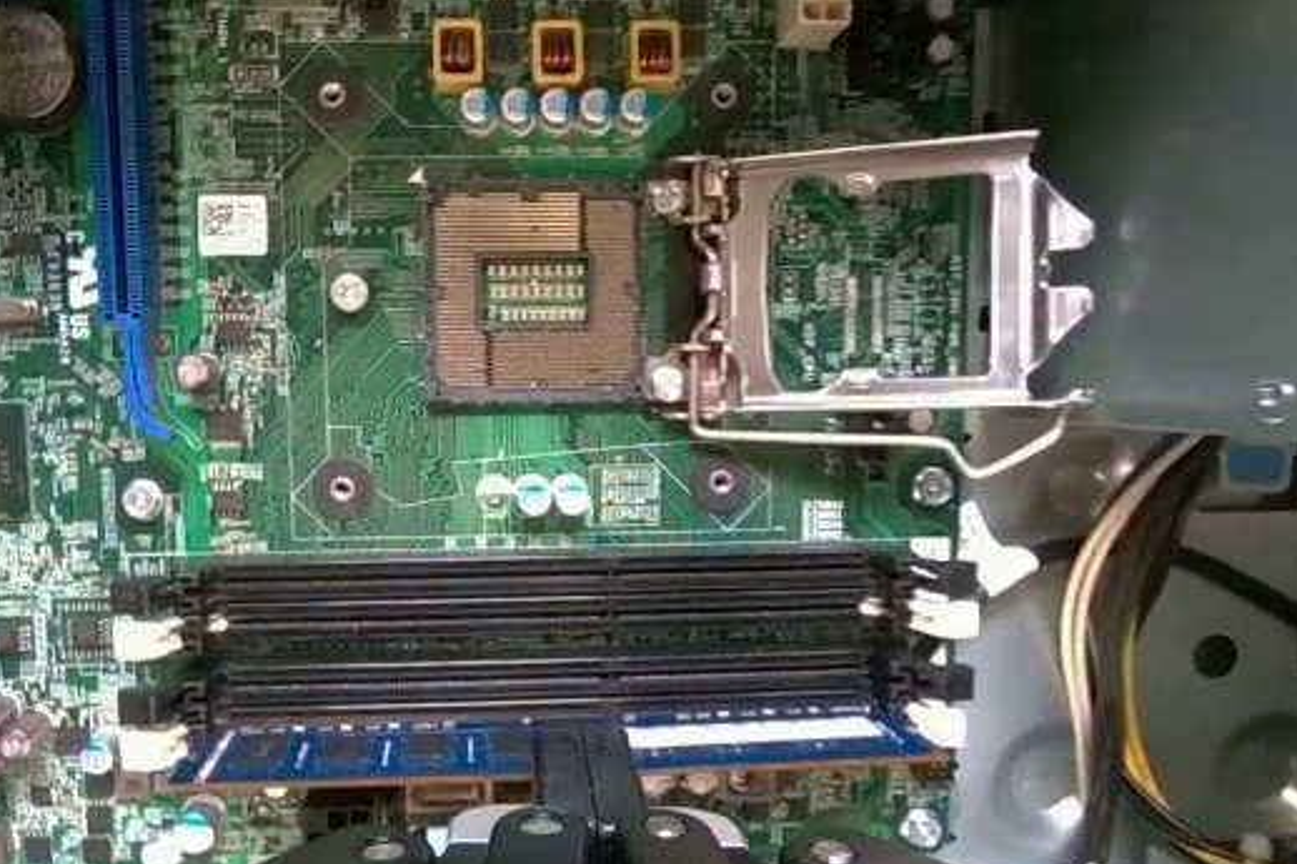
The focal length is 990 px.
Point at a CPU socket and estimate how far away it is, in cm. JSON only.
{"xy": [534, 289], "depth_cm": 19.2}
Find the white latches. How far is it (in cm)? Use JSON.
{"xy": [151, 747], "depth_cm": 18.1}
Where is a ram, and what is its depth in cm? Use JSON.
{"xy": [436, 752], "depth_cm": 18.1}
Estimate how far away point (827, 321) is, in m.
0.196
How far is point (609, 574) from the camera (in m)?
0.194
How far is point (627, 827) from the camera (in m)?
0.121
